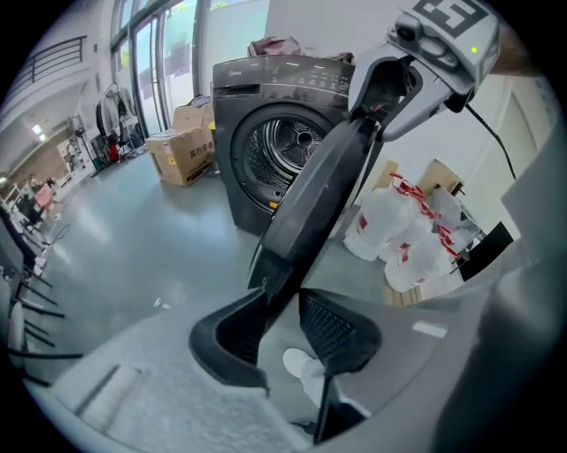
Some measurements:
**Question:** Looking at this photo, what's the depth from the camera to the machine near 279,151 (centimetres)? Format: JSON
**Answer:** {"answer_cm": 50.7}

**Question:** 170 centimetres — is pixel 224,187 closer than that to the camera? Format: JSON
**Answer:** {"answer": true}

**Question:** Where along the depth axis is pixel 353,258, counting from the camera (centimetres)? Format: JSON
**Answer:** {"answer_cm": 82.4}

